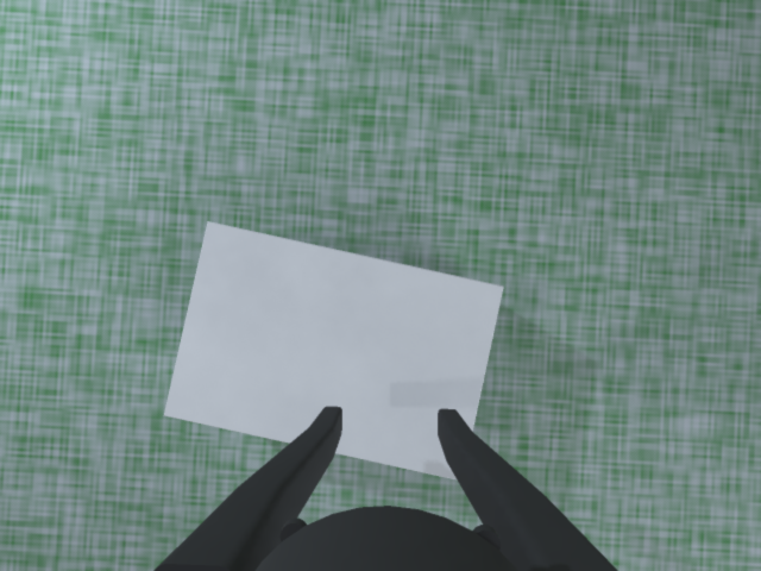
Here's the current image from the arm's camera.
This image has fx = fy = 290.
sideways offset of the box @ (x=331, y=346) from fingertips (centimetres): 3.7 left
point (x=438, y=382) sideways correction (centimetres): 3.0 right
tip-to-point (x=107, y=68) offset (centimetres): 23.8 left, then 25.3 up, then 8.8 forward
